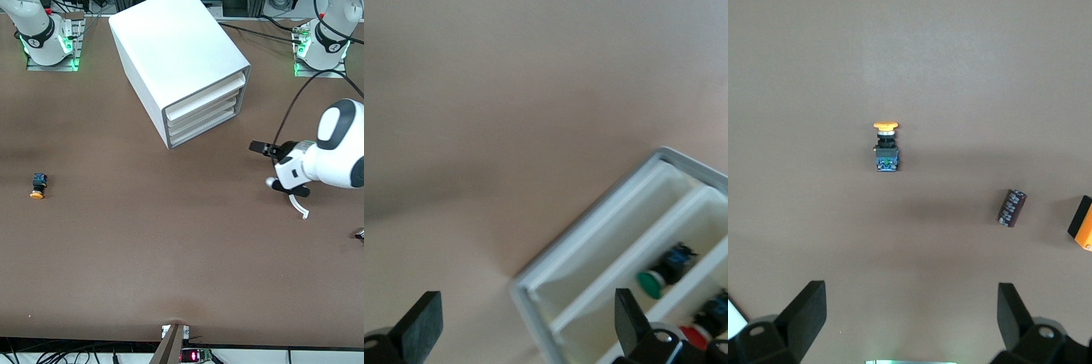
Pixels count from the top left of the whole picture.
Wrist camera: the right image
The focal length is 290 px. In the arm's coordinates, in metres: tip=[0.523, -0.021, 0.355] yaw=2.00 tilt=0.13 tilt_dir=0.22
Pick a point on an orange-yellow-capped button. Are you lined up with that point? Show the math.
Orange-yellow-capped button: pixel (887, 146)
Going straight down, the gripper lands at: (930, 168)
Gap right in the picture ~ -0.069 m
Gap up in the picture ~ 0.042 m
Picture right, in the arm's axes = (cos(yaw), sin(yaw)) = (cos(2.00), sin(2.00)) = (-0.416, 0.909)
Picture up, in the arm's axes = (-sin(yaw), cos(yaw)) = (-0.909, -0.416)
Move = gap right * picture right + gap up * picture up = -0.069 * (-0.416, 0.909) + 0.042 * (-0.909, -0.416) = (-0.009, -0.080) m
New position = tip + move = (0.523, -0.021) + (-0.009, -0.080) = (0.514, -0.101) m
Distance to move = sqrt((-0.009)**2 + (-0.080)**2) = 0.081 m
Lined up (within 0.02 m)? 0.081 >= 0.02, so no
